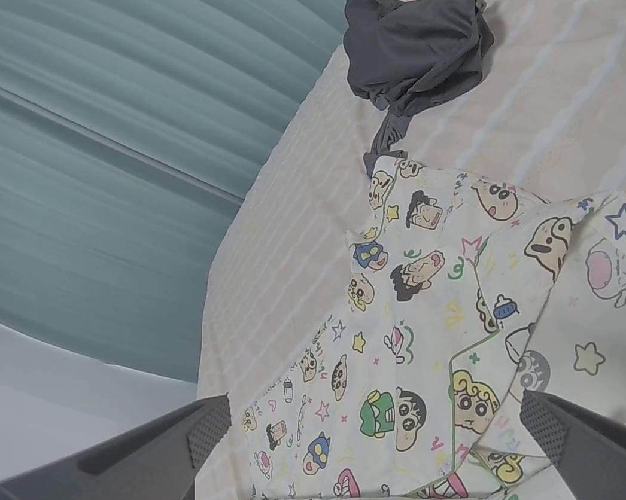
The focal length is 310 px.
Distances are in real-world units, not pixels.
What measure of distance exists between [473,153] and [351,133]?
346 millimetres

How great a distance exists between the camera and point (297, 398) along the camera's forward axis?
1.404 ft

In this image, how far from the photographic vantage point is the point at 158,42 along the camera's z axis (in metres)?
1.17

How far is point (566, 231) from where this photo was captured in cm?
15.8

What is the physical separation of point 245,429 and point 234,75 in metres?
1.40

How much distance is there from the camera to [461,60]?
31.5 cm

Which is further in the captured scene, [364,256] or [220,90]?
[220,90]

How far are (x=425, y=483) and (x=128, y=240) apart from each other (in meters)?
1.84

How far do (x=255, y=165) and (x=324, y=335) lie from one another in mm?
1312

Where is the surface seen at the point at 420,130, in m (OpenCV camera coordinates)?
(0.145, -0.167, 0.393)

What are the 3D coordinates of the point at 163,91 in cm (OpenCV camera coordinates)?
(-70.9, -71.4, 129.0)

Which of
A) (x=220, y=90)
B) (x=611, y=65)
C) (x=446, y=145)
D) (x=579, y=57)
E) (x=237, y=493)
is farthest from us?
(x=220, y=90)

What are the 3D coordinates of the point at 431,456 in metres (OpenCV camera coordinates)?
(0.087, 0.162, 0.201)

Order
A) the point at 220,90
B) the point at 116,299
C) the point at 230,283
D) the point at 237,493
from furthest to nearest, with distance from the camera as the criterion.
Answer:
the point at 116,299 > the point at 220,90 > the point at 230,283 > the point at 237,493

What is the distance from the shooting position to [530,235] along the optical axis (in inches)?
7.16

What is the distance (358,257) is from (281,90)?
129.7 centimetres

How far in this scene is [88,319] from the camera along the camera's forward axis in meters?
1.82

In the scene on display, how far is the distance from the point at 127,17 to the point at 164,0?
0.18m

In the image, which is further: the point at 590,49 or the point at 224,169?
the point at 224,169

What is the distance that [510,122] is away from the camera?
257 mm

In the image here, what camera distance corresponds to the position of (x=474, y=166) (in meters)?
0.28

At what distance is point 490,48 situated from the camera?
0.31 m

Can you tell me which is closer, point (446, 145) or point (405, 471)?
point (405, 471)
